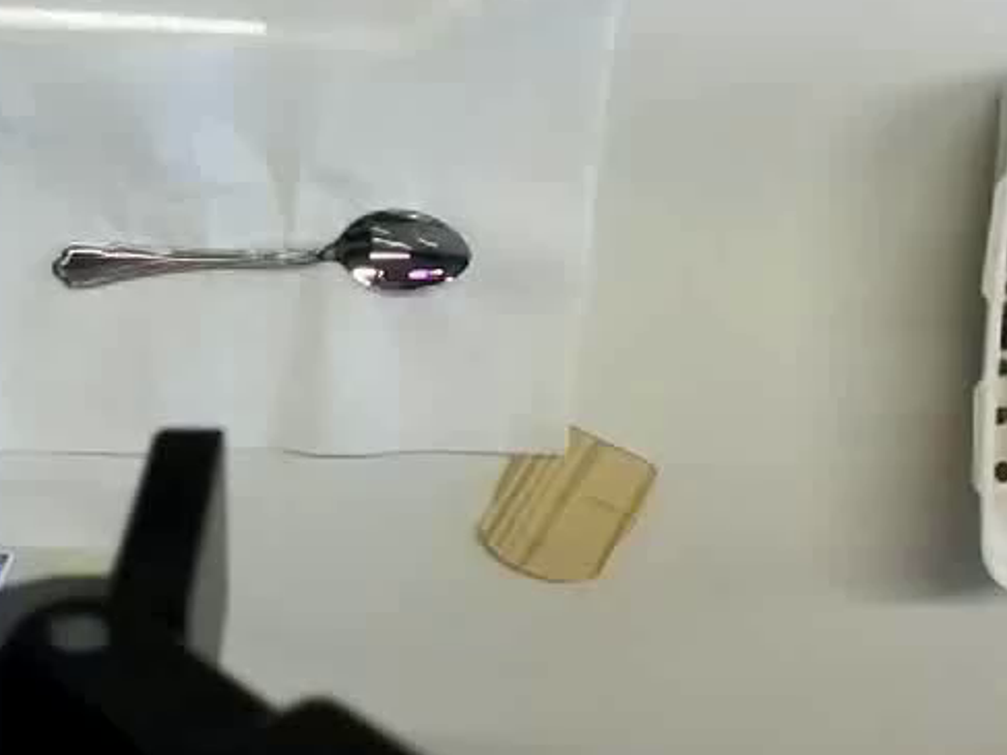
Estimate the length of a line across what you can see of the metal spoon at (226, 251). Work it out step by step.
Physical span: about 17.0 cm
Edges: (58, 251), (472, 251)
Span in the image = 472 - 58 = 414 px
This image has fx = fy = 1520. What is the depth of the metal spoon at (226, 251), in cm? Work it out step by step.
Depth = focal length * physical span / span in the image = 1520 * 17.0 / 414 = 62.4 cm
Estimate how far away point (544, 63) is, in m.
0.607
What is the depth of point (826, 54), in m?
0.621
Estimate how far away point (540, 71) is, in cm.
60.8
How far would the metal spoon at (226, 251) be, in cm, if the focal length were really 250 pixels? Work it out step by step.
Depth = focal length * physical span / span in the image = 250 * 17.0 / 414 = 10.3 cm
